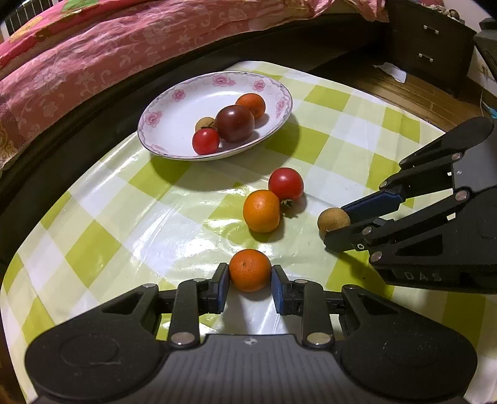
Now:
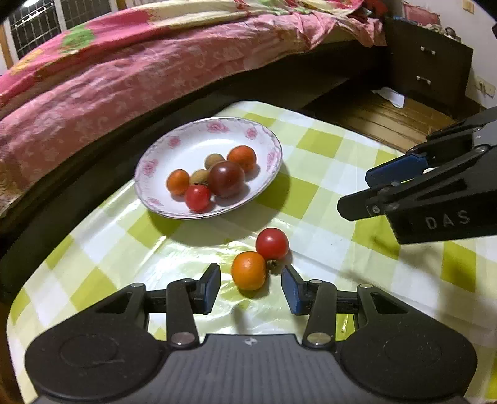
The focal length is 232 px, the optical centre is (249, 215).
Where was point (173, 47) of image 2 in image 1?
[178, 6]
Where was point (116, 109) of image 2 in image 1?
[119, 63]
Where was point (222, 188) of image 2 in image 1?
[231, 131]
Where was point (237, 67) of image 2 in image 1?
[242, 28]
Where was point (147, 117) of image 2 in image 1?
[151, 72]
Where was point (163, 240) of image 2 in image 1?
[168, 187]
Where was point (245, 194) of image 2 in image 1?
[255, 138]
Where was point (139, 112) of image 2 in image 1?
[143, 67]
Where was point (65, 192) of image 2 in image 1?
[64, 147]
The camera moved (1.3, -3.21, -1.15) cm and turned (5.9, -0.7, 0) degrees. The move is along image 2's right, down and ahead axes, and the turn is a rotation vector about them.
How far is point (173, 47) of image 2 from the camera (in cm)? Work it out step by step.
Match in image 1: (178, 6)
Lens distortion: too large to triangulate
Depth ≈ 27.3 cm
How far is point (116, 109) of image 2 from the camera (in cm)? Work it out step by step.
Match in image 1: (119, 63)
Lens distortion: too large to triangulate
Depth ≈ 25.1 cm
